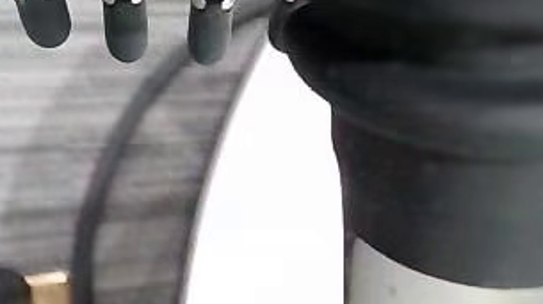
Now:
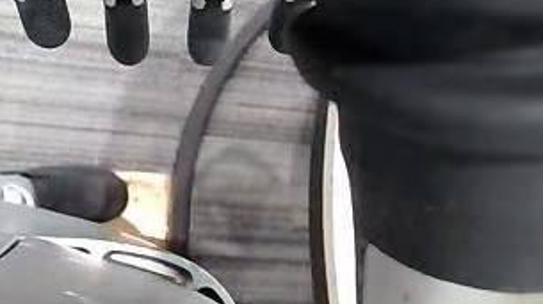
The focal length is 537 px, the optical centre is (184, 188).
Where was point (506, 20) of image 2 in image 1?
on the gripper
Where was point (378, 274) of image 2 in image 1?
on the gripper
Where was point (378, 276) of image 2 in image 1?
on the gripper
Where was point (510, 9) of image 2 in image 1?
on the gripper
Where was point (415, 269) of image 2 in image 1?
on the gripper
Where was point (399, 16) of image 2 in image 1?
on the gripper
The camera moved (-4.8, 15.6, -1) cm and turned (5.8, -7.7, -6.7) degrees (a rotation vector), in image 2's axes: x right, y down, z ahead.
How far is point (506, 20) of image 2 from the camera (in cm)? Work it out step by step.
Match in image 1: it moves with the camera, so can't triangulate
Depth by eye ≈ 4.9 cm
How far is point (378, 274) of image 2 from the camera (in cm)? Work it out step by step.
Match in image 1: it moves with the camera, so can't triangulate
Depth by eye ≈ 7.4 cm
